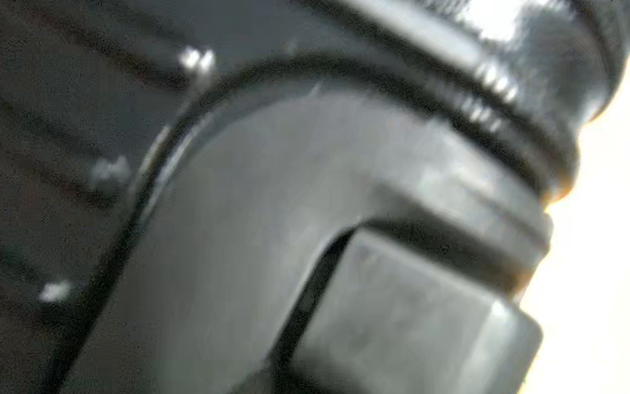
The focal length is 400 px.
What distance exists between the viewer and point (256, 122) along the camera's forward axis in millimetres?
75

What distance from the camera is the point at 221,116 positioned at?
75mm

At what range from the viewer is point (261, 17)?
72mm

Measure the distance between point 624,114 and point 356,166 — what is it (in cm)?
27.6

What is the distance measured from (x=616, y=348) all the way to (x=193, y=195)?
11.68 inches

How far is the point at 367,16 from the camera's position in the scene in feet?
0.226

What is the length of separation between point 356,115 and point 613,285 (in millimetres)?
271

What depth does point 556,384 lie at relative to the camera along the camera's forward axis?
0.823 ft

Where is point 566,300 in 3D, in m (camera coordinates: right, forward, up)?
(0.166, 0.255, -0.064)

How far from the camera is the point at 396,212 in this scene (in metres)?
0.073

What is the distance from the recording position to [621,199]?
0.843ft

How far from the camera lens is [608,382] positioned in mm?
249

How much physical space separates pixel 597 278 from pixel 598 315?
0.074ft

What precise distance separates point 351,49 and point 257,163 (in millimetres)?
25

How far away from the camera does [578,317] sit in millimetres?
253

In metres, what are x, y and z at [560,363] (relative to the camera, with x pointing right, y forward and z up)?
(0.162, 0.252, -0.103)

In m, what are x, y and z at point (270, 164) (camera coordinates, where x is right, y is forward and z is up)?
(-0.008, 0.075, 0.005)
